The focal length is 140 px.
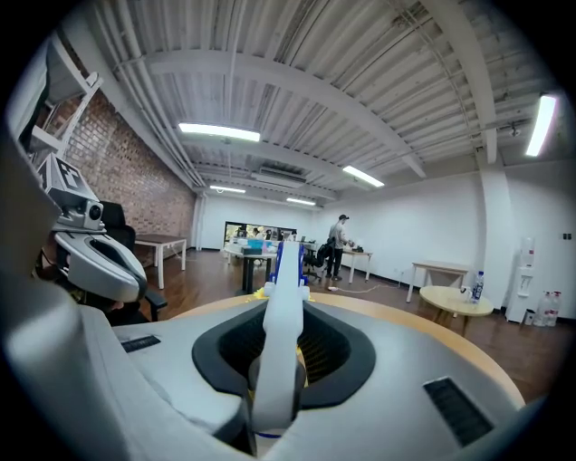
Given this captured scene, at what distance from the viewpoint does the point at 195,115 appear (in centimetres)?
178.3

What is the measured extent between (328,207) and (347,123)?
3908 millimetres

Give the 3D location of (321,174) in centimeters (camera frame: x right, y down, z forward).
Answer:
(109.4, -181.2, 415.2)

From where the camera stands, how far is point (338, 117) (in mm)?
1869

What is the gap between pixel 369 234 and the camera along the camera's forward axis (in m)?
4.049

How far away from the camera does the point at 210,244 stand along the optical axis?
5.359m

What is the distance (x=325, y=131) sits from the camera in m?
2.287

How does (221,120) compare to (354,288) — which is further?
(354,288)

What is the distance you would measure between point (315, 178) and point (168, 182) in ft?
15.005

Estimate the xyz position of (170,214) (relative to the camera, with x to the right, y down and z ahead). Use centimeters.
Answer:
(-346.3, -47.7, 330.0)

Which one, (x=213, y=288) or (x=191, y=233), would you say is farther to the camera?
(x=191, y=233)

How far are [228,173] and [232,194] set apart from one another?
1.378m

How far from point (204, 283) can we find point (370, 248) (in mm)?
4543

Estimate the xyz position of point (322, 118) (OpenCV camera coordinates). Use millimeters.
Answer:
(608, -1961, 1950)

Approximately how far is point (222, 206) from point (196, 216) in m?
1.187

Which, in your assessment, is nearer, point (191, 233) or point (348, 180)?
point (348, 180)

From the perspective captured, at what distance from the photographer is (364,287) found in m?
2.879

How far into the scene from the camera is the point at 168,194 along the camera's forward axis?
306.5cm

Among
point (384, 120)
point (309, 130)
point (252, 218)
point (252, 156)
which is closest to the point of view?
point (384, 120)

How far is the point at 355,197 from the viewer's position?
4.697 m

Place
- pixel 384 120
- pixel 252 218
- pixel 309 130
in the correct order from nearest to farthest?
pixel 384 120, pixel 309 130, pixel 252 218

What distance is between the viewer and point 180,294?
67.61 inches

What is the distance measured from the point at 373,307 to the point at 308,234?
5.458 m
